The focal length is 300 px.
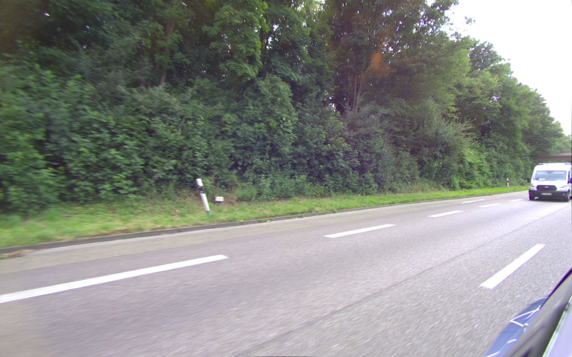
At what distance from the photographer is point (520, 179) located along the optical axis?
139 ft

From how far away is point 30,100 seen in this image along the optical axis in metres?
9.74

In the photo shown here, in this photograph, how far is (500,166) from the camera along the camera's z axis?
120 feet

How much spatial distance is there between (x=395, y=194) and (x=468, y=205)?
4.71 m

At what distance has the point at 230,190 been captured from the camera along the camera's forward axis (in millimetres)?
12532

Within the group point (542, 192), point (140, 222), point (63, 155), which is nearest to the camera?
point (140, 222)

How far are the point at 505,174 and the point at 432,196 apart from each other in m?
27.4

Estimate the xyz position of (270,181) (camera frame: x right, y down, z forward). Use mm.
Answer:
(-559, 264, 13571)

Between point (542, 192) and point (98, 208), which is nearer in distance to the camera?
point (98, 208)

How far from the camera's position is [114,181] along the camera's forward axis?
31.0ft

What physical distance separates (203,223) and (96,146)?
4.39m

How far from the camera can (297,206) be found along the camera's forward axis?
465 inches

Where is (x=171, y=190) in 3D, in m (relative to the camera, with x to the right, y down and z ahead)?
(-4.08, 0.53, 10.89)

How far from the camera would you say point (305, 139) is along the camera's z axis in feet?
49.5

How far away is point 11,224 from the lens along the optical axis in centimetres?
692

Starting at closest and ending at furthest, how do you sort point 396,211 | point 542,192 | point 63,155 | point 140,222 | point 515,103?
point 140,222
point 63,155
point 396,211
point 542,192
point 515,103

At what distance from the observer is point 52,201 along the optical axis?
846 cm

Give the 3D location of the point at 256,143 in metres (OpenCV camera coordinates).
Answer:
(-1.14, -1.36, 13.41)

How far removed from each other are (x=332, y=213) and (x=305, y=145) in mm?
4662

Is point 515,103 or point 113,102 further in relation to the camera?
point 515,103

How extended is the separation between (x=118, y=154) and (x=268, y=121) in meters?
6.43

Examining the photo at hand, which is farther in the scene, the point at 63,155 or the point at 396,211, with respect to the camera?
the point at 396,211

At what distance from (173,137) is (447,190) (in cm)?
2295
